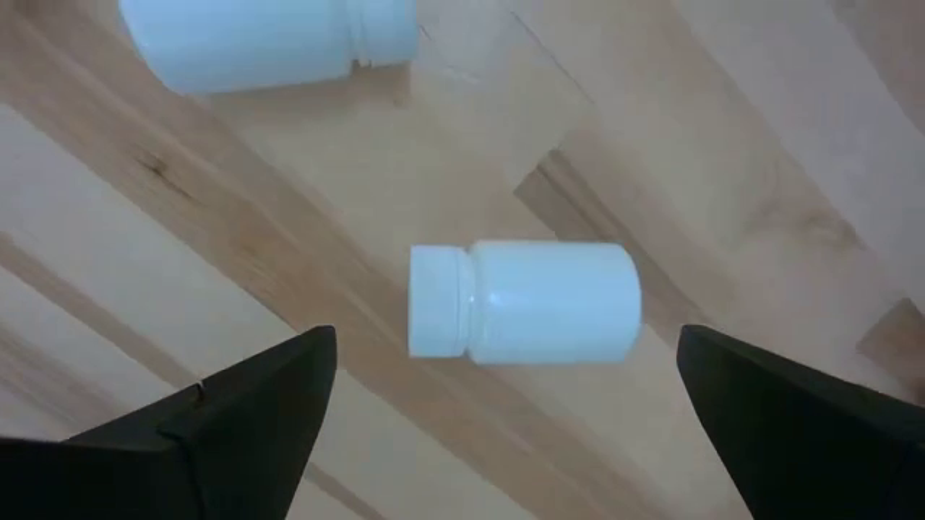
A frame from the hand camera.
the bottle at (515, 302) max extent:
0.069 m.
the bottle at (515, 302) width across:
0.037 m.
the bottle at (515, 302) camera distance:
0.137 m.
